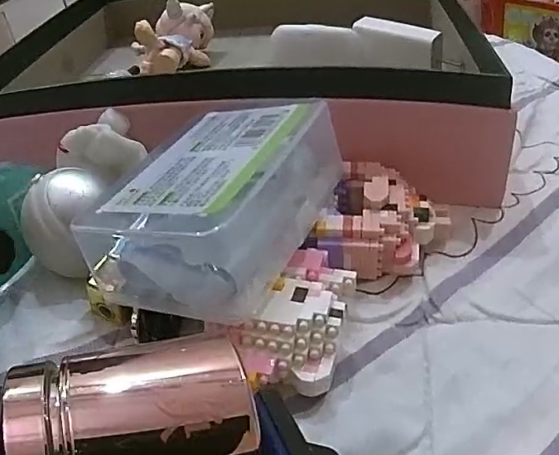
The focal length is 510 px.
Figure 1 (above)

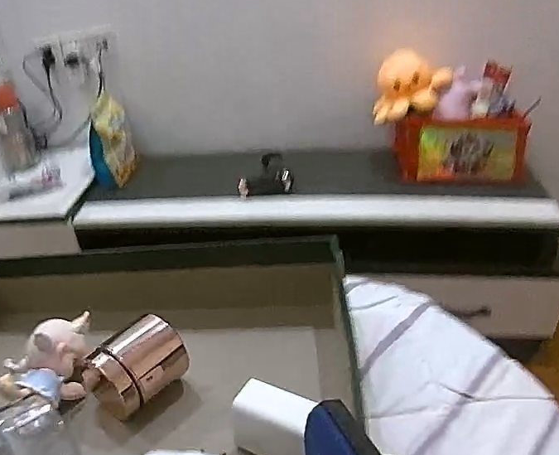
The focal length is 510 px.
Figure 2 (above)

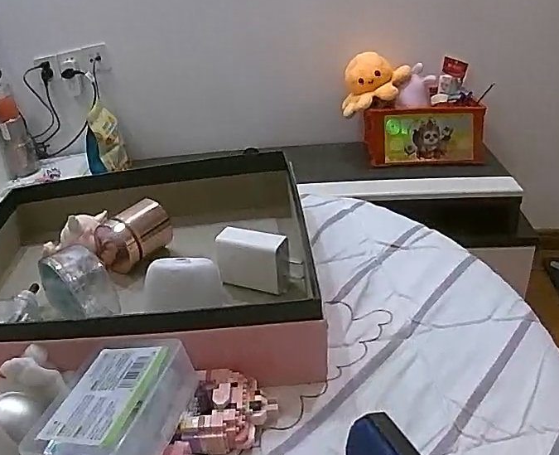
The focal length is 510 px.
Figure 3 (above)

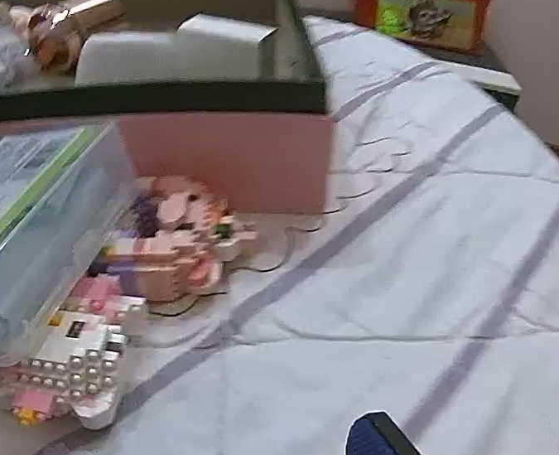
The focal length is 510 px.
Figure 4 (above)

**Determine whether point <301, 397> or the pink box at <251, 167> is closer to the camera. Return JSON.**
{"answer": "point <301, 397>"}

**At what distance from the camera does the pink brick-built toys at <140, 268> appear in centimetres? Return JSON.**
{"answer_cm": 16.7}

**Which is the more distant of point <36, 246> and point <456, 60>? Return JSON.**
{"answer": "point <456, 60>"}

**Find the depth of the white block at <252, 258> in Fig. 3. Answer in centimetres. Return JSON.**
{"answer_cm": 36.6}

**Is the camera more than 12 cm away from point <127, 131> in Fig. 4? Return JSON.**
{"answer": true}

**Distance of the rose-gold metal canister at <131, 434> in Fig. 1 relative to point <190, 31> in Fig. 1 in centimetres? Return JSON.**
{"answer_cm": 30.6}

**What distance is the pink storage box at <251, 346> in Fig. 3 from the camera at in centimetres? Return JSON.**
{"answer_cm": 28.2}

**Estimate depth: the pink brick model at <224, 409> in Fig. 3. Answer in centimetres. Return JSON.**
{"answer_cm": 25.8}

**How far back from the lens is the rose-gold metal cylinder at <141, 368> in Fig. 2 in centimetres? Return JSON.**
{"answer_cm": 28.1}

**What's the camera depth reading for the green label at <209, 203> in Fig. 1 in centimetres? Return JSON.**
{"answer_cm": 13.3}

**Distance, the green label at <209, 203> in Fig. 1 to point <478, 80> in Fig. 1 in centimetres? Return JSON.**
{"answer_cm": 12.3}

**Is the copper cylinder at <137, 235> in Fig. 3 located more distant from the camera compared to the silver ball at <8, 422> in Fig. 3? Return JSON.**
{"answer": true}

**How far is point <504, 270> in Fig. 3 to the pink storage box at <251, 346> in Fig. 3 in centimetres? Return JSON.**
{"answer_cm": 119.4}

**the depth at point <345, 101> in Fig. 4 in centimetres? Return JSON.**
{"answer_cm": 29.1}

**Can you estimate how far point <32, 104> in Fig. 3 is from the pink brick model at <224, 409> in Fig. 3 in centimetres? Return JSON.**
{"answer_cm": 153.0}

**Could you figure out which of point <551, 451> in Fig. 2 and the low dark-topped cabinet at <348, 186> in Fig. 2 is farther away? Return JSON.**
{"answer": "low dark-topped cabinet at <348, 186> in Fig. 2"}

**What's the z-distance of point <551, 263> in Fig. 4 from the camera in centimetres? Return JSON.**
{"answer_cm": 20.5}

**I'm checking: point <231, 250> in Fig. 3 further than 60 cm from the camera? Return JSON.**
{"answer": false}

